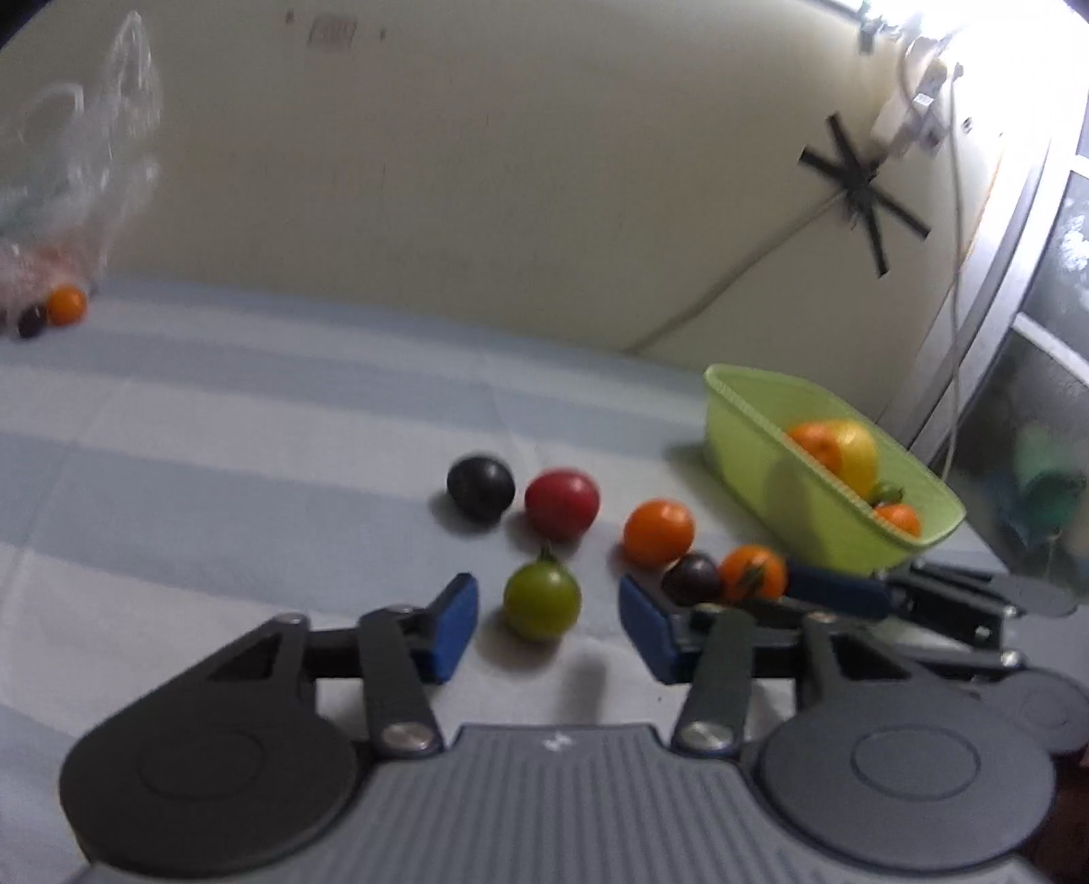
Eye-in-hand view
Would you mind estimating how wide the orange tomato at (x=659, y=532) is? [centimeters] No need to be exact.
That'd be about 3 centimeters.
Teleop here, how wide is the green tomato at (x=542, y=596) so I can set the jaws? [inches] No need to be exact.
Probably around 1 inch.
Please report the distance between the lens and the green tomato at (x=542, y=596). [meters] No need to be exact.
Roughly 0.15 meters.
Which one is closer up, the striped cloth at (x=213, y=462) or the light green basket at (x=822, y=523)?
Pretty sure it's the striped cloth.
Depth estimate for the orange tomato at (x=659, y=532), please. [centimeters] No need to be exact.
Close to 20 centimeters.
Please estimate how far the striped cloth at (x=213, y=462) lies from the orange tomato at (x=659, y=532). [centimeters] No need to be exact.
I get 18 centimeters.
